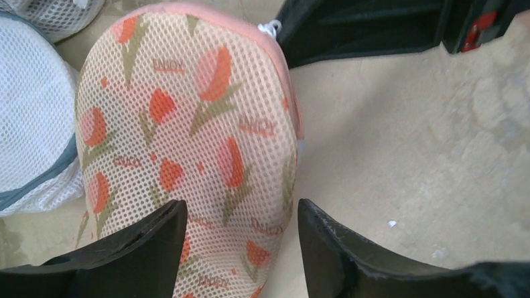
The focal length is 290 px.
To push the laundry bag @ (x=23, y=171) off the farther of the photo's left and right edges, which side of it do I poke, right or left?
left

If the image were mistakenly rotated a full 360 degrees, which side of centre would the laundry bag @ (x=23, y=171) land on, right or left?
left

